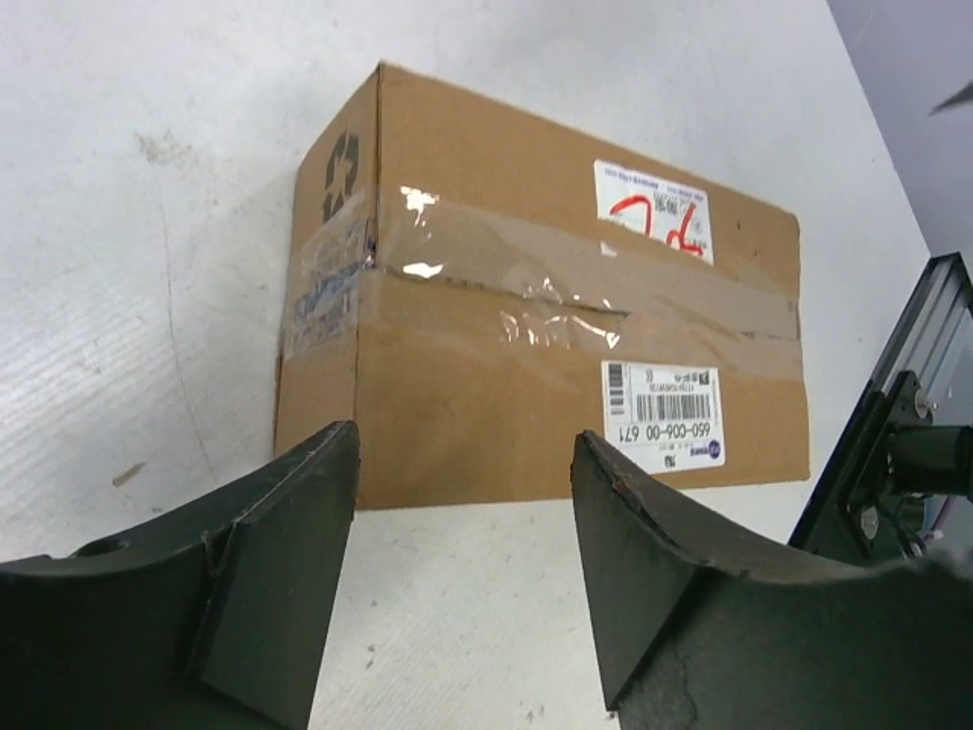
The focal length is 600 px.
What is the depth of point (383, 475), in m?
0.180
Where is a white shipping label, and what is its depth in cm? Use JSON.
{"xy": [665, 415], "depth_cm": 25.0}
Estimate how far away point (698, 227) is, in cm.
27.5
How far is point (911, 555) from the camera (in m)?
0.556
